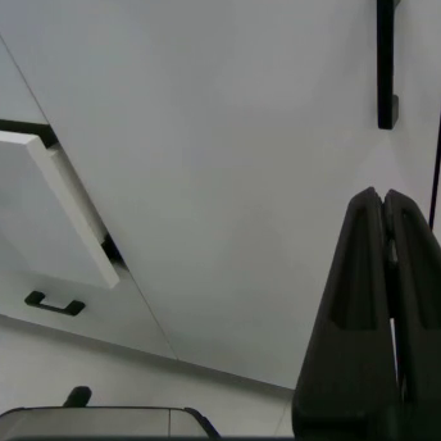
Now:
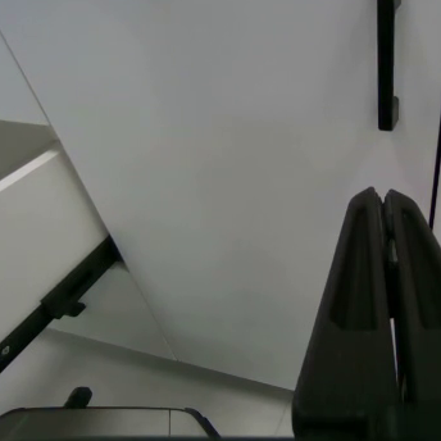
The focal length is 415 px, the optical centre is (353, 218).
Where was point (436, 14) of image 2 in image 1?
[436, 12]
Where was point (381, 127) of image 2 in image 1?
[380, 126]
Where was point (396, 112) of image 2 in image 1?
[396, 110]
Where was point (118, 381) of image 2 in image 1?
[119, 380]
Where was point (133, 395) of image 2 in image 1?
[134, 394]
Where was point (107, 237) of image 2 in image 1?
[106, 237]
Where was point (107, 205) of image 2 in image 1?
[106, 205]
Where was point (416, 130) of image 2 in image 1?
[415, 128]
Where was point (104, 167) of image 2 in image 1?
[103, 166]
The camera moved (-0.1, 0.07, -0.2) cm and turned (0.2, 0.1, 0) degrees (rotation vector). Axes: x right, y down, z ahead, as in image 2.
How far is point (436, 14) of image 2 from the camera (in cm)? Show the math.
Same point in image 1: (436, 12)
Lens distortion: small
Corrected for the turn = (436, 12) rotated by (-0.2, -0.1, 0) degrees = (435, 14)
Parallax in x = 435 - 436 = -1 px, too small to triangulate
Depth ≈ 24.2 cm
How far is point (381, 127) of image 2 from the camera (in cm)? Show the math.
Same point in image 1: (380, 126)
Lens distortion: small
Corrected for the turn = (380, 126) rotated by (-0.2, -0.1, 0) degrees = (379, 128)
Parallax in x = 379 - 381 = -2 px, too small to triangulate
Depth ≈ 27.7 cm
